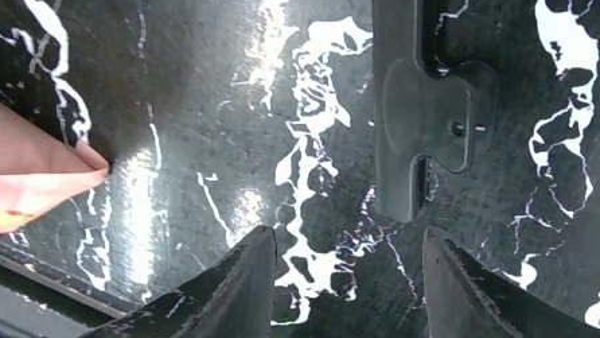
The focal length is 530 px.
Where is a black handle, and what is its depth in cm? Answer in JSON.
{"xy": [427, 113], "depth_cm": 18.6}
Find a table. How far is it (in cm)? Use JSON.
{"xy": [349, 241], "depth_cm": 24.4}
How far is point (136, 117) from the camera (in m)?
0.250
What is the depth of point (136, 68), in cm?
23.5
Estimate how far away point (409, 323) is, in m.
0.258
